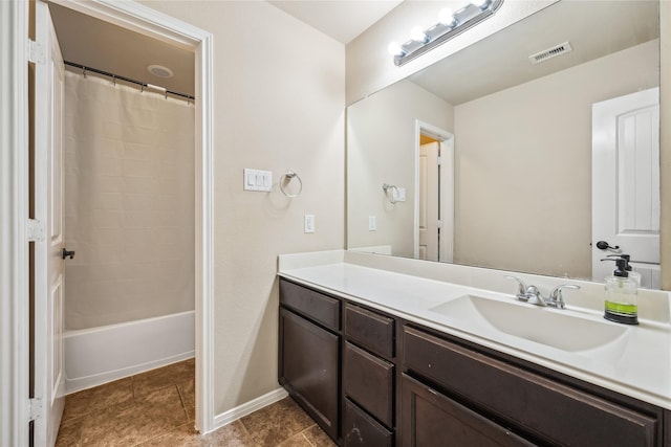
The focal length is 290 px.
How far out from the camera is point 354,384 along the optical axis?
4.00ft

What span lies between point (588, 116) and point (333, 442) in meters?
1.83

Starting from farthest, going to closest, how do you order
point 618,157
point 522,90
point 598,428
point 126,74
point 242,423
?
point 126,74
point 242,423
point 522,90
point 618,157
point 598,428

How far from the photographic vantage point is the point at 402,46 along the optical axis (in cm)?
164

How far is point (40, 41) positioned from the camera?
3.88 feet

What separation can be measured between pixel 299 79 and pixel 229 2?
53 centimetres

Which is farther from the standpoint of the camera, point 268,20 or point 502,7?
point 268,20

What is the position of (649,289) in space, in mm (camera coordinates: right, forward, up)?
(1036, 943, -218)

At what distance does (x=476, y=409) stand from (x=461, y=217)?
3.04 feet

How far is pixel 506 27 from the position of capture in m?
1.28

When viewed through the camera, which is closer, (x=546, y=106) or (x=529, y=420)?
(x=529, y=420)

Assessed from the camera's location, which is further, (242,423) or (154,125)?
(154,125)

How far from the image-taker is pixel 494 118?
137 centimetres

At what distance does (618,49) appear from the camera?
103 centimetres

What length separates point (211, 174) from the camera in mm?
1505

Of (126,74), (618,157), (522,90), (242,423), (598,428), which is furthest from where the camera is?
(126,74)

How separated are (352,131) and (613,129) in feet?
4.58

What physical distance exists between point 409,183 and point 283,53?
1.13m

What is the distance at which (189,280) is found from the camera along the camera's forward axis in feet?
8.21

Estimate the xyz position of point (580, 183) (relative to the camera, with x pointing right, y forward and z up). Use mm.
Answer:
(949, 1107, 154)

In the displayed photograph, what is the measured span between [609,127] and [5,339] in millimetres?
2357

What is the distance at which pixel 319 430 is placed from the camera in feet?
4.99

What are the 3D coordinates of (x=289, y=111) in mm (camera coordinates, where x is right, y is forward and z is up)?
(-290, 1815, 713)
